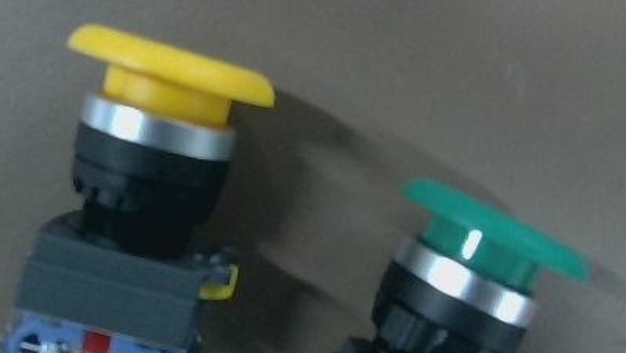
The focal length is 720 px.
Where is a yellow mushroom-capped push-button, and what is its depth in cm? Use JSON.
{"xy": [160, 78], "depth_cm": 12.8}
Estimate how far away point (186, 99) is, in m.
0.13
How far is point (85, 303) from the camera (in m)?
0.13
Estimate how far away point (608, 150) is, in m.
0.17
